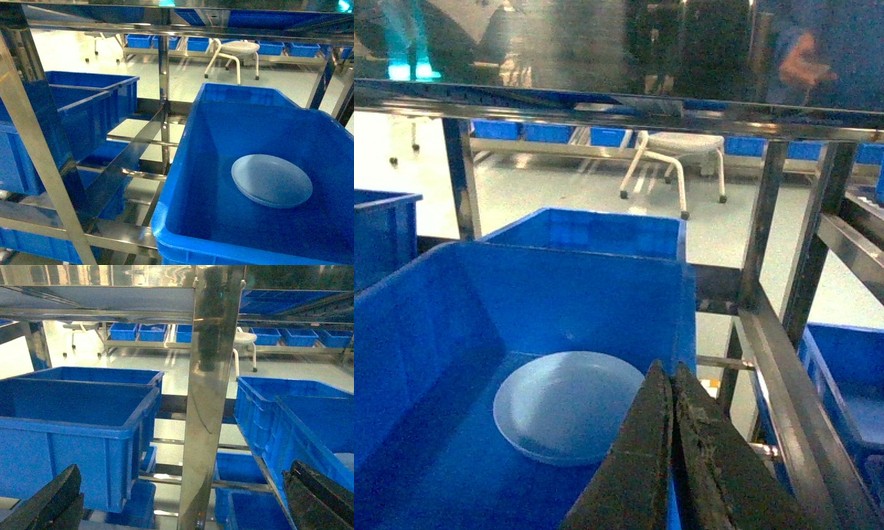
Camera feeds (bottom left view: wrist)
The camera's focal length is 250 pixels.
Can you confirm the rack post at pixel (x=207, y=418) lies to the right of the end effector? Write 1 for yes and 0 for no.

1

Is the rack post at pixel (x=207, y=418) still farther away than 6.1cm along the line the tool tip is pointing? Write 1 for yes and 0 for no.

1

